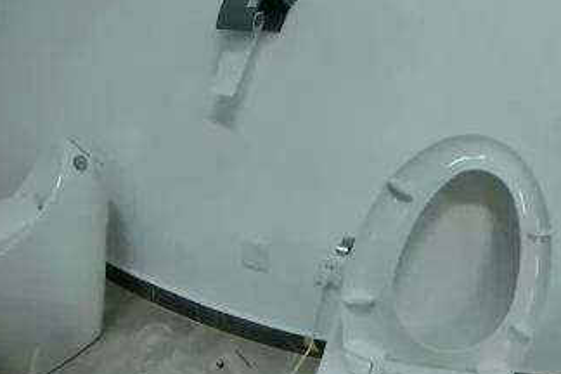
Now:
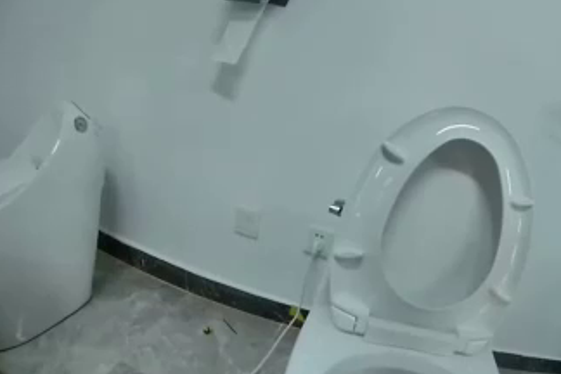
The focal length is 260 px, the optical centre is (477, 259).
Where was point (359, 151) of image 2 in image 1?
[365, 183]
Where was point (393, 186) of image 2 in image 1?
[403, 225]
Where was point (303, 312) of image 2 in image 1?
[318, 343]
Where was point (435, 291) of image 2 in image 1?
[452, 329]
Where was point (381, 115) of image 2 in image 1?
[386, 141]
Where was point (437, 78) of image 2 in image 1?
[442, 100]
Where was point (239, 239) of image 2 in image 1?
[249, 272]
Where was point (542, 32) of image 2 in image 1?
[548, 43]
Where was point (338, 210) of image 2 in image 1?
[346, 251]
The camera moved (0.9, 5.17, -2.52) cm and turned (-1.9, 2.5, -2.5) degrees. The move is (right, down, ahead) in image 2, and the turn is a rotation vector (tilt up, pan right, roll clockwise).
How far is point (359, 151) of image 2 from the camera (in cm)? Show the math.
Match in image 1: (365, 183)
Lens distortion: too large to triangulate
Depth ≈ 68.6 cm
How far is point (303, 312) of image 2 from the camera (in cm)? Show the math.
Match in image 1: (318, 343)
Lens distortion: too large to triangulate
Depth ≈ 82.7 cm
